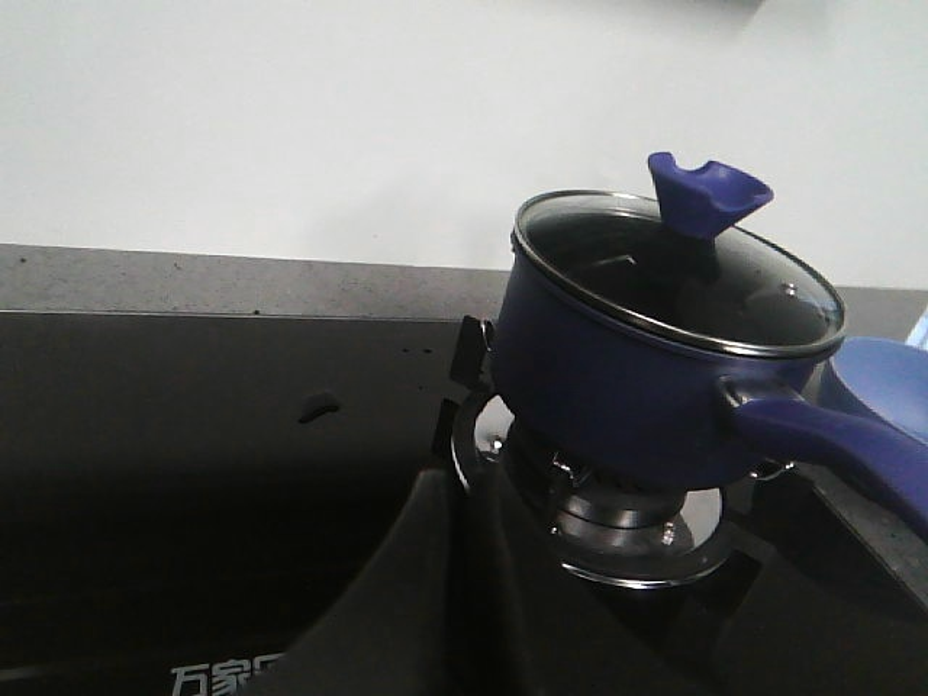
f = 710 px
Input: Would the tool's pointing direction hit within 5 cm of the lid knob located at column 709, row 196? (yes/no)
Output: no
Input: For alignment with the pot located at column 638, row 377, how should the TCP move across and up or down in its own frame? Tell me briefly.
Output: The gripper should go 7.7 cm right and 5.9 cm down.
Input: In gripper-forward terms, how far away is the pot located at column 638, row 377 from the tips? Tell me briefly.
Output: Estimated 17.9 cm.
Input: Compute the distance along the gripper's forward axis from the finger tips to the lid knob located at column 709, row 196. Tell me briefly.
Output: Roughly 22.1 cm ahead of the tips.
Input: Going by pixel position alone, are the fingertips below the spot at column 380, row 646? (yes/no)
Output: No.
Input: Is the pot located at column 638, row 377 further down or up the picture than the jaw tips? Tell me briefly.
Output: The pot located at column 638, row 377 is further up in the picture.
